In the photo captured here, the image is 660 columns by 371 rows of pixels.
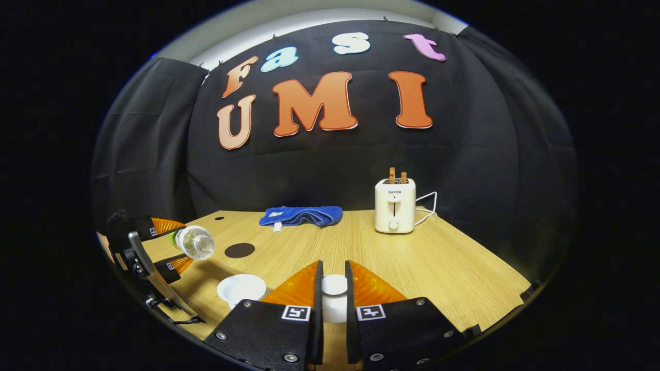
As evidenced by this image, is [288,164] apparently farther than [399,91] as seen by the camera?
Yes

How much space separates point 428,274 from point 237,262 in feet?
1.428

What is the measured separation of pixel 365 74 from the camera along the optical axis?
1.684ft

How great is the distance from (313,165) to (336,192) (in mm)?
157

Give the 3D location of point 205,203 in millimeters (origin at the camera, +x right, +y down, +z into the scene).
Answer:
(-777, 120, 796)

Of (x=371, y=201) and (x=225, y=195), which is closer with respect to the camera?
(x=371, y=201)

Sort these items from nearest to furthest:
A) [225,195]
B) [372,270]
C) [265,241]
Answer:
[372,270], [265,241], [225,195]

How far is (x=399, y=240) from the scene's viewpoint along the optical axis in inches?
15.26

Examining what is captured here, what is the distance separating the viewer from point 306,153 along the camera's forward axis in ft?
2.169

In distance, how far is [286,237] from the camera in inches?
19.28

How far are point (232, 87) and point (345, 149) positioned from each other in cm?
82.7

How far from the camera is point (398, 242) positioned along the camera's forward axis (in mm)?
378

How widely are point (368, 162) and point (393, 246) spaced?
37.0 centimetres

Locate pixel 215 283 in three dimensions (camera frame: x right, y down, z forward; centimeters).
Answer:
(-24.9, 23.6, 22.4)

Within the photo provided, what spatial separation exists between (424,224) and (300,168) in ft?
1.765

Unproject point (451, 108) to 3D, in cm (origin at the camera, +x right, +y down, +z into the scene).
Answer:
(46.9, -34.7, 43.6)

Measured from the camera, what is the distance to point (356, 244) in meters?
0.409

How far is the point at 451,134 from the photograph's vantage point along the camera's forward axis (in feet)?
1.541

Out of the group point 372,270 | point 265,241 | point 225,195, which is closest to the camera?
point 372,270

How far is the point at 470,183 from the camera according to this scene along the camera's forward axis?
19.03 inches

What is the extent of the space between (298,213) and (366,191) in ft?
0.948

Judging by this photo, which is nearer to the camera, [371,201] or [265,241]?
[265,241]

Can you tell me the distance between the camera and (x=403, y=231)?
41.3 cm
